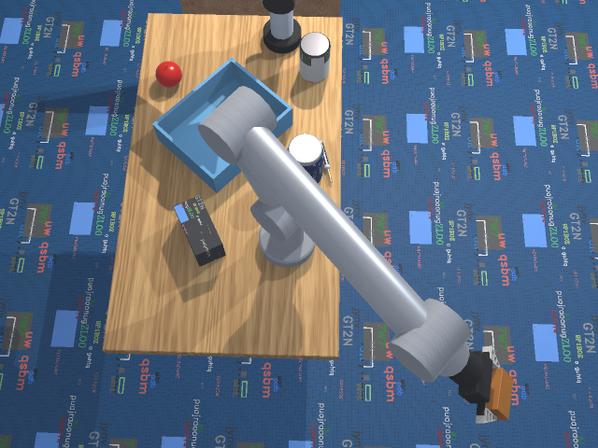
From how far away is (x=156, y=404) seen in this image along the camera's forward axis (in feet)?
7.599

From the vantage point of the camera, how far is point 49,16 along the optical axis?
9.503ft

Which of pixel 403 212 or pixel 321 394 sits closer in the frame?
pixel 321 394

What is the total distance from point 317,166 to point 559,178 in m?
1.357

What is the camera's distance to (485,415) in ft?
4.287

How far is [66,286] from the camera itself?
8.098ft

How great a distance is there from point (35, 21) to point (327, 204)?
2.122 meters

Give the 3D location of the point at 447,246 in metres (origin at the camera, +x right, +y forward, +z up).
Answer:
(0.514, 2.514, -0.079)

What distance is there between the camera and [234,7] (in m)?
2.380

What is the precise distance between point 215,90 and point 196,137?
0.428 ft

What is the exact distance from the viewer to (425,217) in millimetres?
2557

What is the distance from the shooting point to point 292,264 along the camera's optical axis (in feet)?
5.217

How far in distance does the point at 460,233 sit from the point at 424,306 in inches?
53.40

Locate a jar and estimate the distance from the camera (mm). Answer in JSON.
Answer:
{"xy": [308, 154], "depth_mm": 1573}

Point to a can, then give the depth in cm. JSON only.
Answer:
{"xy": [314, 57], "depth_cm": 169.1}

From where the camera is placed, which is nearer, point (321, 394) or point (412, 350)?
point (412, 350)

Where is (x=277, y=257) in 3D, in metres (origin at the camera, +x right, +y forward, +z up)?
(-0.048, 1.581, -0.072)

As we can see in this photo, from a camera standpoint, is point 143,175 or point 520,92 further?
point 520,92

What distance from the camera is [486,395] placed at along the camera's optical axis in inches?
51.23
